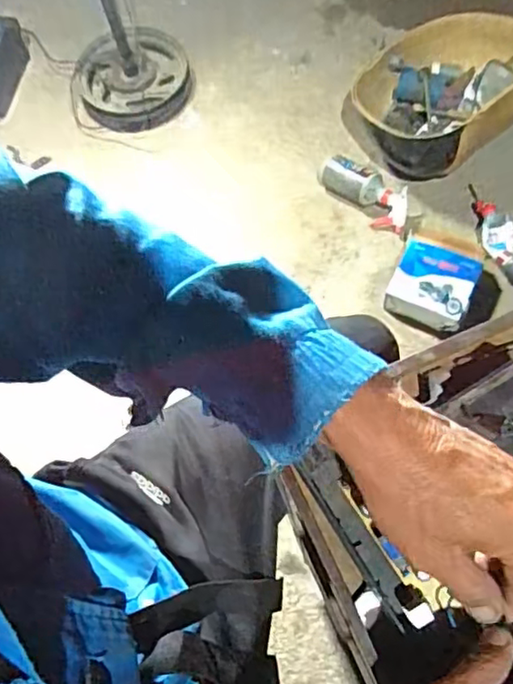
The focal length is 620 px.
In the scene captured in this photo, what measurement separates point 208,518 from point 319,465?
205mm

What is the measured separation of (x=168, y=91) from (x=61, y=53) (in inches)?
11.12

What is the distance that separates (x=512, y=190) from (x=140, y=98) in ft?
2.824

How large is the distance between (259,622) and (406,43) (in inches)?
52.09

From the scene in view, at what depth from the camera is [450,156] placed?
4.301ft

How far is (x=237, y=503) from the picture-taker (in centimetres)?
57.3

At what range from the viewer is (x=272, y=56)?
1.688m

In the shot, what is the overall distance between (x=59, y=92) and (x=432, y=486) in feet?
5.163

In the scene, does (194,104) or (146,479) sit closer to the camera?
(146,479)

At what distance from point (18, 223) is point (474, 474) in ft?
0.821

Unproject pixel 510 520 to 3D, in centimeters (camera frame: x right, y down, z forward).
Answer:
(12.5, 8.9, 28.7)

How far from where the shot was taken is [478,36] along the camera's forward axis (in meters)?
1.433

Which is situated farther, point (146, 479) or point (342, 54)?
point (342, 54)

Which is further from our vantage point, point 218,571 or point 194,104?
point 194,104

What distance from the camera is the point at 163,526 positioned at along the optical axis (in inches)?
21.47

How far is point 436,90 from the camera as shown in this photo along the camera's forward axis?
1468 millimetres

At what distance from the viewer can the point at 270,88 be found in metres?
1.619

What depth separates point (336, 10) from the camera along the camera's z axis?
67.54 inches

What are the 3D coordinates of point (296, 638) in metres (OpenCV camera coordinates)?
(0.071, 0.517, 0.994)

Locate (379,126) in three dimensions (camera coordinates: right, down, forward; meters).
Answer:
(0.248, -0.404, 1.322)

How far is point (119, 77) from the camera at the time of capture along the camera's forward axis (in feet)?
5.120
